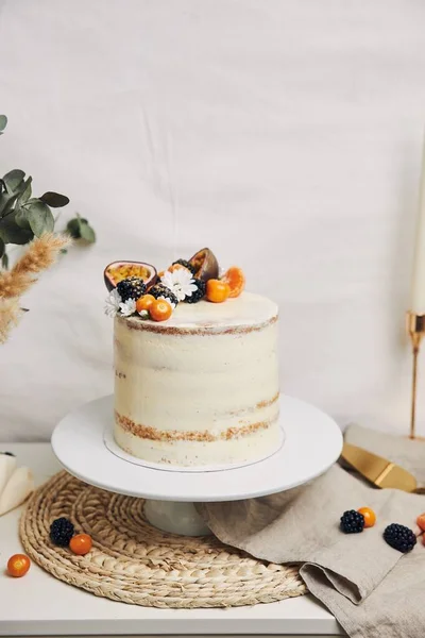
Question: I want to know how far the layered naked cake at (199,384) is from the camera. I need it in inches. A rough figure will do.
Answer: 46

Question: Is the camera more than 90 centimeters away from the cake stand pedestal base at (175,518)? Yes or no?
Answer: yes

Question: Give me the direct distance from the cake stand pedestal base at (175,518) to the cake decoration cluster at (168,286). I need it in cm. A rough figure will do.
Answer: 25

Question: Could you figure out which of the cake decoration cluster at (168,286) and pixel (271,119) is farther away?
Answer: pixel (271,119)

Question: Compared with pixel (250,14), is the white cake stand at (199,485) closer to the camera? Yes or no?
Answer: yes

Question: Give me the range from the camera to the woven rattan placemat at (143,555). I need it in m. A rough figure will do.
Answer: 1.19

